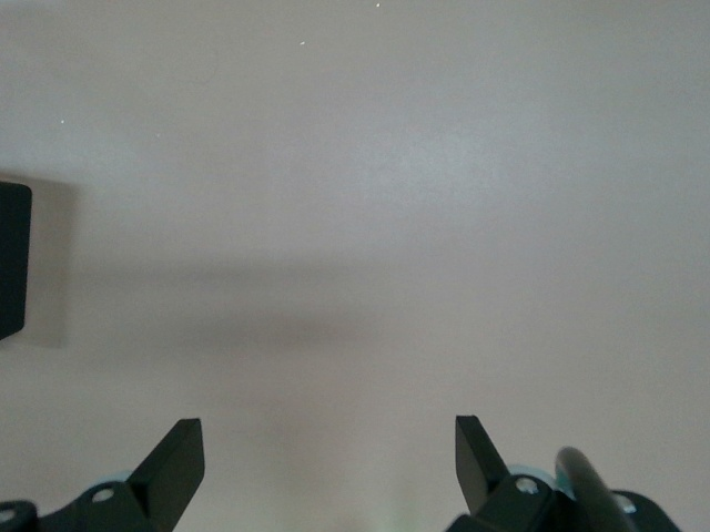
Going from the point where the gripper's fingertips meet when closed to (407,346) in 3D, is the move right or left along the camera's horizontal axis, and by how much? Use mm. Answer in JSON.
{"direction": "right", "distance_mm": 84}

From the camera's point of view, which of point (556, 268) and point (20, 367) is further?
point (20, 367)

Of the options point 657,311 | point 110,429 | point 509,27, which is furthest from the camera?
point 110,429

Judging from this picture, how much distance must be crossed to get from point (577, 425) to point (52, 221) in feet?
2.750

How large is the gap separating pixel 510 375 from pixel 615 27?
502 mm

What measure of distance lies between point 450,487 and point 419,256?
0.362 metres

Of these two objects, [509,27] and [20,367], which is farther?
[20,367]

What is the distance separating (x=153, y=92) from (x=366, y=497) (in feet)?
2.225

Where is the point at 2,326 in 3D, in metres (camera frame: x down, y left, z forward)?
(0.083, 0.504, 0.604)

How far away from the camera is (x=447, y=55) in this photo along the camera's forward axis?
582 millimetres

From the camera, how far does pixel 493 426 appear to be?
2.120ft

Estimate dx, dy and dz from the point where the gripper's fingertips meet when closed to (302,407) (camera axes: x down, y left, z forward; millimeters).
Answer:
(152, 73, 486)

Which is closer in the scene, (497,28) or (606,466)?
(497,28)

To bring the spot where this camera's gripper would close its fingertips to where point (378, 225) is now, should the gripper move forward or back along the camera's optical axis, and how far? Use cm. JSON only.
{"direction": "forward", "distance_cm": 45.0}

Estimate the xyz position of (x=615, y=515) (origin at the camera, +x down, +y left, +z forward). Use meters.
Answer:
(0.055, -0.057, 0.094)

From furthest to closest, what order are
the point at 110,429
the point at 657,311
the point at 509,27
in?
the point at 110,429
the point at 657,311
the point at 509,27

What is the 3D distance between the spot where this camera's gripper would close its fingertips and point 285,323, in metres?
0.481

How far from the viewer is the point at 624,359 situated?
0.629m

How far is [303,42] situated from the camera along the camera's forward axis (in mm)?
584

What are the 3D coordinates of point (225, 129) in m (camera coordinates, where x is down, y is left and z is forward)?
(-0.195, 0.186, 0.602)

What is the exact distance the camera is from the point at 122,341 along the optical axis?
0.646m

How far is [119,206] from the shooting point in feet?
2.033

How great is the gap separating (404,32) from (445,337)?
0.431 m

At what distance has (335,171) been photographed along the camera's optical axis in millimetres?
606

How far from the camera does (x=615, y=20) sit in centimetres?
56.9

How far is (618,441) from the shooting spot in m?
0.645

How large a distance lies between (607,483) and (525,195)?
0.461 meters
